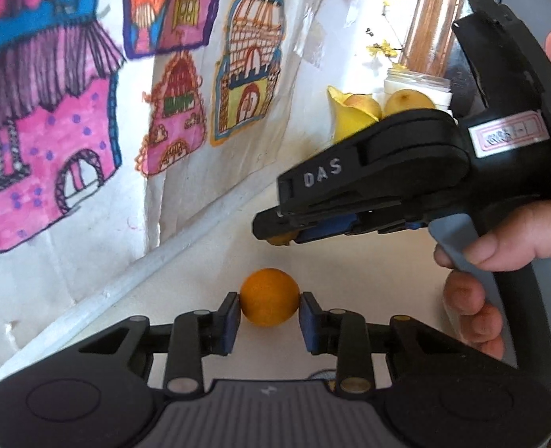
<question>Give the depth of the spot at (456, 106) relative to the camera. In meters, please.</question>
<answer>0.540 m</answer>
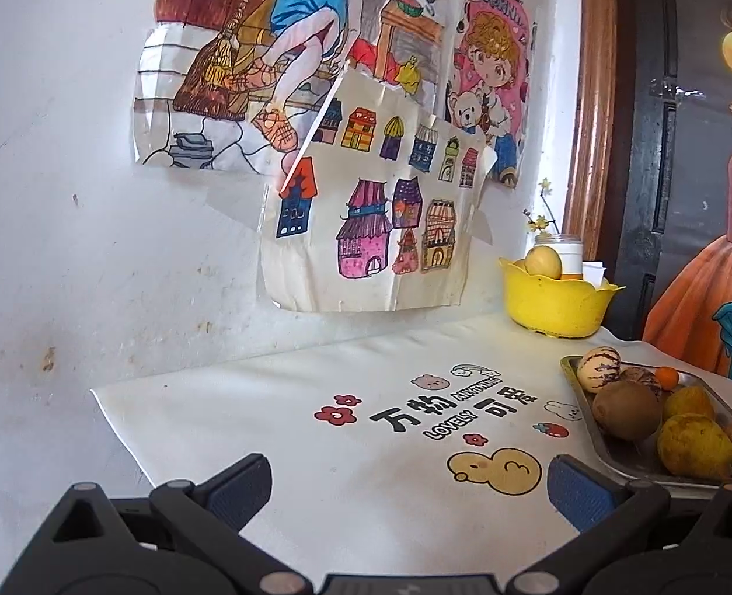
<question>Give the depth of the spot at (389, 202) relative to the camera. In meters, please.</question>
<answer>0.502 m</answer>
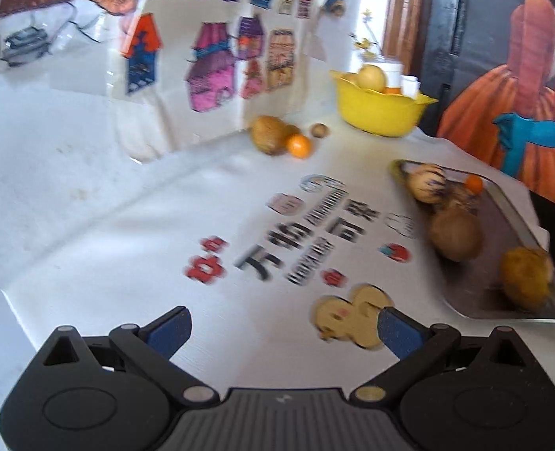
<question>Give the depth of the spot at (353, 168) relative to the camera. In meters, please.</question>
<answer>0.409 m</answer>
